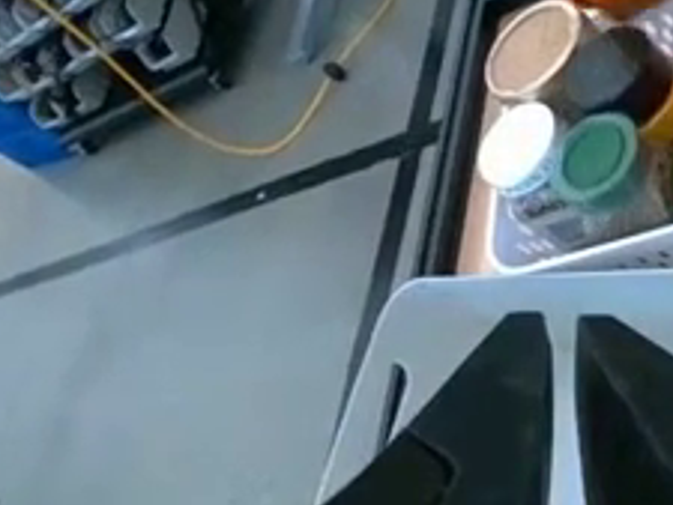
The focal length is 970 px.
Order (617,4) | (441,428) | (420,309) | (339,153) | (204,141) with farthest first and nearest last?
(204,141) > (339,153) > (420,309) > (617,4) > (441,428)

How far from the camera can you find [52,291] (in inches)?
133.17

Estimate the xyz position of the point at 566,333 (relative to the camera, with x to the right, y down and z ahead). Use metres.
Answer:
(0.117, 0.041, 0.483)

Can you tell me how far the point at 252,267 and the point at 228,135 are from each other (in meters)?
0.620

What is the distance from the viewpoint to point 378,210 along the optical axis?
225.6 centimetres

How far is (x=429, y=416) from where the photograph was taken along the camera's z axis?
0.261 ft

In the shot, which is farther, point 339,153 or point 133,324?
point 133,324

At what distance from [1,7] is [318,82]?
3.587 ft

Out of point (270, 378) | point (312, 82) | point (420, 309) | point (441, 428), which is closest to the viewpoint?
point (441, 428)

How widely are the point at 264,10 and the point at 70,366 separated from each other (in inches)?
50.66

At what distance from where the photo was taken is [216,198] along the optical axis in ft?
9.445

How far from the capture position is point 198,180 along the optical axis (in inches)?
118.70

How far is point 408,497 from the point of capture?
2.61 inches

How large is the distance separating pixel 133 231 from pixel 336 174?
0.972m

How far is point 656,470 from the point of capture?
2.80 inches

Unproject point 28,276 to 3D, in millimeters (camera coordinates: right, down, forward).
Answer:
(-1068, 77, 3604)

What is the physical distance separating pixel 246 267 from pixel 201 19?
3.243 feet

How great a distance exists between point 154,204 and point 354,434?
8.977ft

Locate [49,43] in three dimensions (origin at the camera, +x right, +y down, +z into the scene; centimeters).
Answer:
(-91.8, -68.4, 326.2)

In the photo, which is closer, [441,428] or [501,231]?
[441,428]

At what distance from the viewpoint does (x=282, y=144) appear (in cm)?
273.9

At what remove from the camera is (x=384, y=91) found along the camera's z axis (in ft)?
8.144

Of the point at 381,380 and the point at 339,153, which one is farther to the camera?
the point at 339,153
